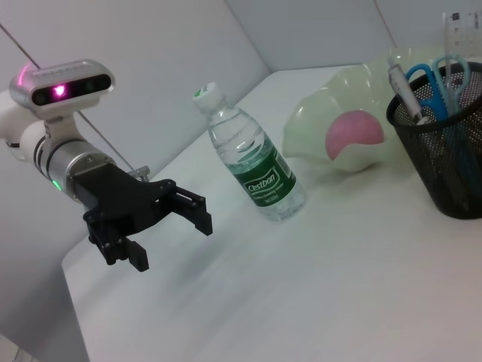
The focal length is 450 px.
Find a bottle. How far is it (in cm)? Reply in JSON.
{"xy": [245, 148], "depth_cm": 50.0}
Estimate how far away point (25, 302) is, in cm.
88.8
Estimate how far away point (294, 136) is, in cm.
58.6
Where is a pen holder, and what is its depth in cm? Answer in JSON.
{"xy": [444, 148], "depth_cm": 35.0}
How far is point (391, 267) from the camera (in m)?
0.40
